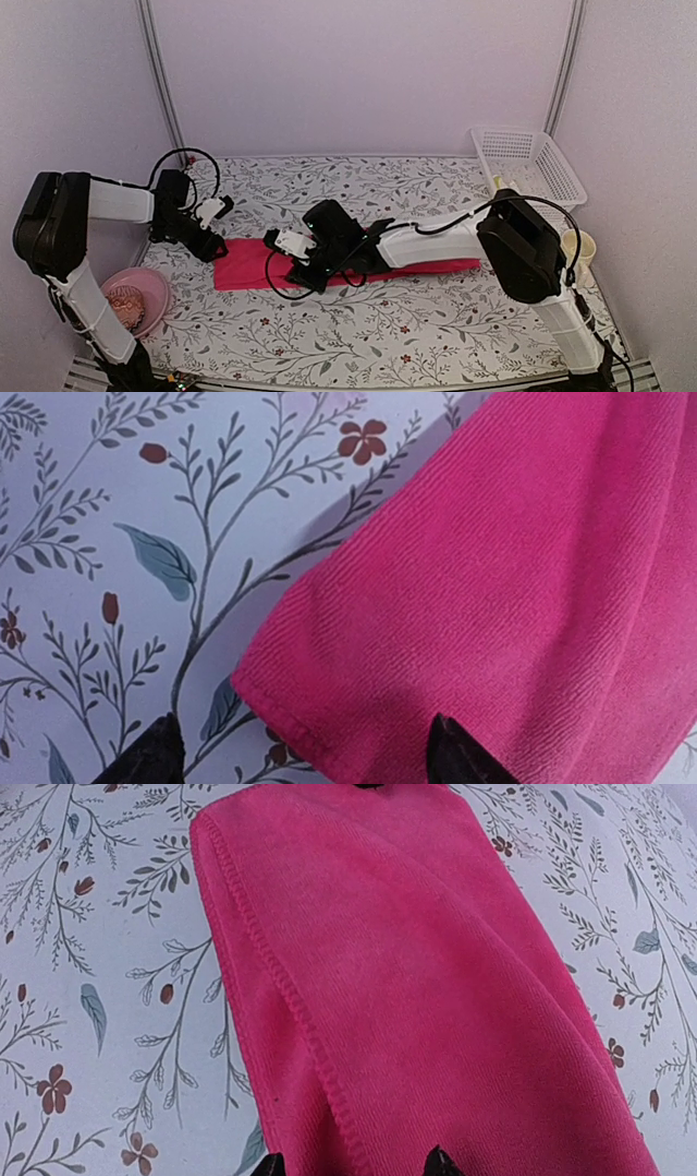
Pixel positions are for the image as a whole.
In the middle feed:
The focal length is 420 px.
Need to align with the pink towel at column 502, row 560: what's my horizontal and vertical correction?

right by 0.051 m, then up by 0.038 m

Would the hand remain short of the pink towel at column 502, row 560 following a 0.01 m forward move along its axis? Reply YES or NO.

YES

